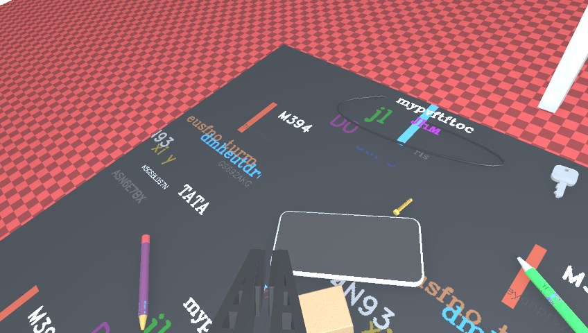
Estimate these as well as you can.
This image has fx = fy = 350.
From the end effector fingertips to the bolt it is 272 mm.
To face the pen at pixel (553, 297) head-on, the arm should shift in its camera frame down.
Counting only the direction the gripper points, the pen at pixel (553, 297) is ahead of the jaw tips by 123 mm.
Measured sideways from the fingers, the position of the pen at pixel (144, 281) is 150 mm to the left.
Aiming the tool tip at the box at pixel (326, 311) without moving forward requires 38 mm to the right and 123 mm down.
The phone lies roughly 227 mm from the fingertips.
